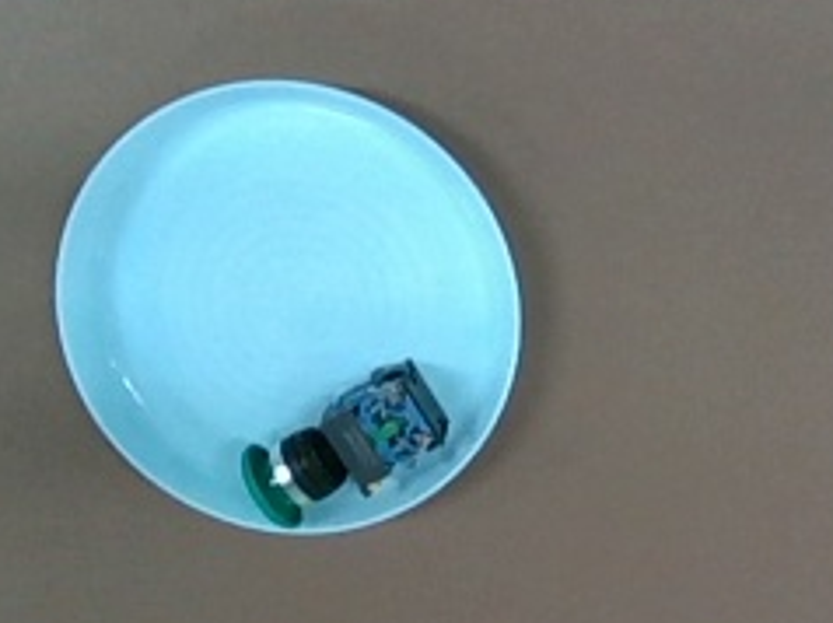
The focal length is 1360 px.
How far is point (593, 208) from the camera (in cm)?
53.7
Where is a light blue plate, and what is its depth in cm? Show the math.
Position in the image: (274, 243)
Edges: (133, 462), (445, 151)
Apparent span = sqrt((445 - 133)**2 + (462 - 151)**2) = 441 px
True span ~ 18.3 cm
Depth = focal length * true span / apparent span = 1360 * 18.3 / 441 = 56.4 cm
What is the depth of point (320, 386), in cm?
55.8
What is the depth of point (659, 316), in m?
0.55
